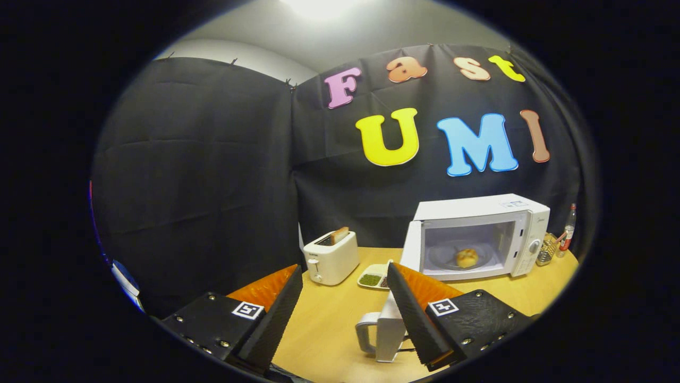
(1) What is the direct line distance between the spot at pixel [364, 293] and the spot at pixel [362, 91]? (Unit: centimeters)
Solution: approx. 107.3 centimetres
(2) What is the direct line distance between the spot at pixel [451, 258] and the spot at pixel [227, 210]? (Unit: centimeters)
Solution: approx. 89.2 centimetres
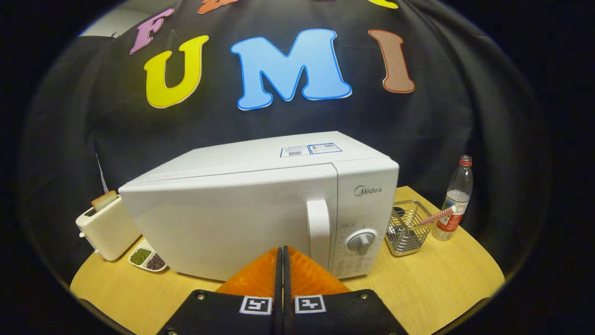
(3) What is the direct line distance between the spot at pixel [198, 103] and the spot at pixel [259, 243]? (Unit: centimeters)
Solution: approx. 55.0 centimetres
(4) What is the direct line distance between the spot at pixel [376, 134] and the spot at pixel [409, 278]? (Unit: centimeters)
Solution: approx. 47.7 centimetres
